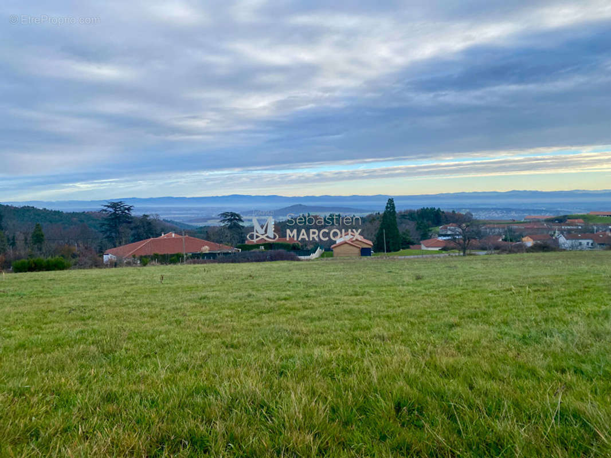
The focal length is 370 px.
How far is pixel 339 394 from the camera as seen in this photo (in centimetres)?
259

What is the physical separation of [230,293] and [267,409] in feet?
26.6

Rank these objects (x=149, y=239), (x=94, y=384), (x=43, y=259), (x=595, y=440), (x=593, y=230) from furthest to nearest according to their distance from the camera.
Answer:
(x=593, y=230), (x=149, y=239), (x=43, y=259), (x=94, y=384), (x=595, y=440)

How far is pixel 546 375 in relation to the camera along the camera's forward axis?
2834 mm

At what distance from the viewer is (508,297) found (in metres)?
7.29

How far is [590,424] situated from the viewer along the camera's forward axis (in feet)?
6.63

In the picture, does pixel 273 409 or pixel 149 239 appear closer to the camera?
pixel 273 409

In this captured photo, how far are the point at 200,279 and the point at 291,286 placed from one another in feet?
18.4

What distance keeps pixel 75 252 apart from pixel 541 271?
51.4 meters

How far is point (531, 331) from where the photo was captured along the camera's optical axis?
4285 millimetres

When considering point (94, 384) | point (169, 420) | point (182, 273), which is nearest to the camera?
point (169, 420)

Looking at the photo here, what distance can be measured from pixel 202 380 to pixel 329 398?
3.65ft

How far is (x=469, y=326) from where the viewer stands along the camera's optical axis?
4.83 metres

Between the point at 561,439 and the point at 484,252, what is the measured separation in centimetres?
5730

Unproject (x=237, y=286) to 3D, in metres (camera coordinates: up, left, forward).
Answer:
(-1.95, 2.31, 12.46)

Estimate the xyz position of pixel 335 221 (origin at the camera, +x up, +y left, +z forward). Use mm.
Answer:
(1381, -5691, 71125)

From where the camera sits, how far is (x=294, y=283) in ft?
42.7

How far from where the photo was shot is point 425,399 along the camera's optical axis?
247 centimetres

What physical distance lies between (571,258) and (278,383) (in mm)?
31831

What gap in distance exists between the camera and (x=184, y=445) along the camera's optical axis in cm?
206

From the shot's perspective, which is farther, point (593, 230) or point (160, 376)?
point (593, 230)

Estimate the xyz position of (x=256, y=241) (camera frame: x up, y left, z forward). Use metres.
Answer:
(-2.07, 8.22, 61.84)

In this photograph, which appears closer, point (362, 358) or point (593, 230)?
point (362, 358)
